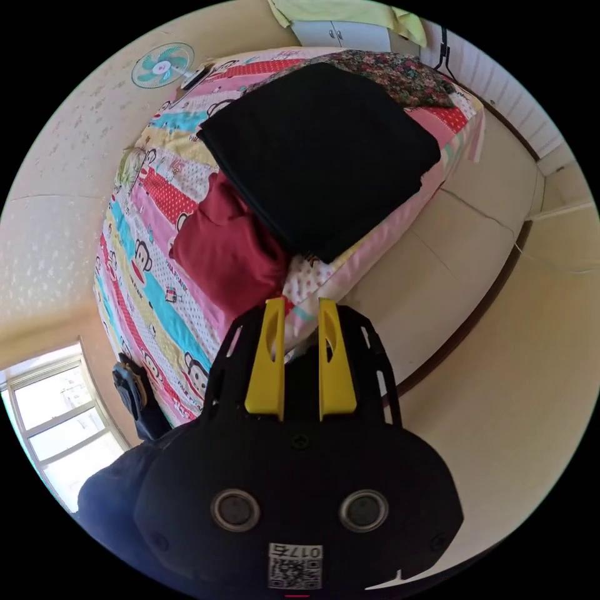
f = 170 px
depth to the spot at pixel column 157, row 263: 477 mm.
proximity winner the spot at pixel column 187, row 307 vs the spot at pixel column 220, row 264: The spot at pixel column 220, row 264.
depth reading for the folded red garment at column 228, row 249: 295 mm.
line length the spot at pixel column 187, row 307 to the spot at pixel column 301, row 212: 418 mm.
which nearer the spot at pixel column 273, row 258 vs the spot at pixel column 301, row 212: The spot at pixel column 301, row 212.
measured distance the folded red garment at column 228, row 249 to the spot at pixel column 220, row 264: 34 mm.
camera-to-spot at pixel column 335, row 262 distance: 243 mm.
the spot at pixel column 397, row 182 depth value: 181 mm.
